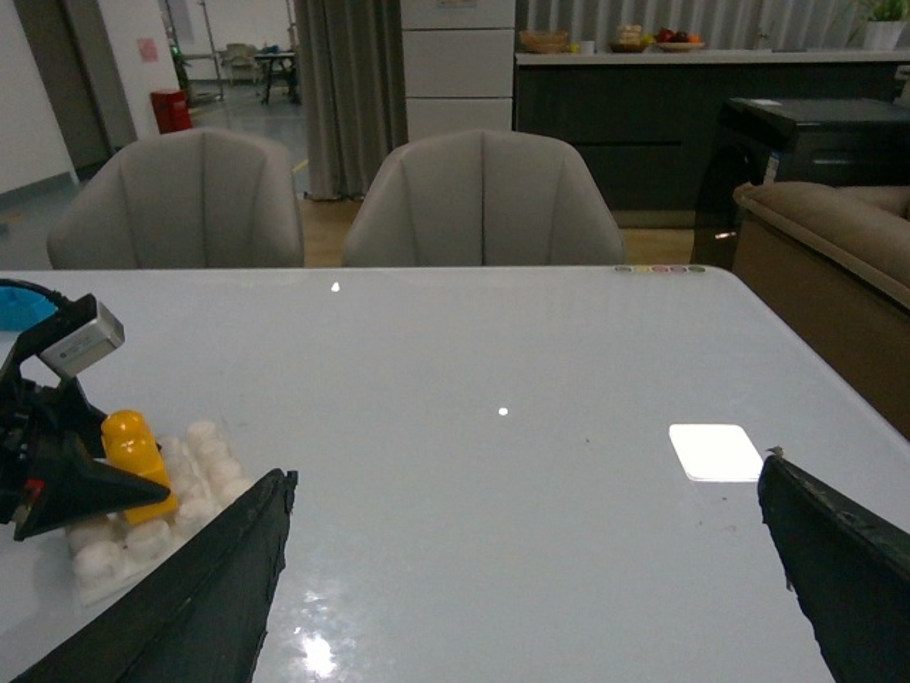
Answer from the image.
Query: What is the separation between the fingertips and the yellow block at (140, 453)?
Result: about 14.4 inches
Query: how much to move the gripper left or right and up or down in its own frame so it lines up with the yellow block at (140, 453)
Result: left by 8.9 inches, then down by 7.3 inches
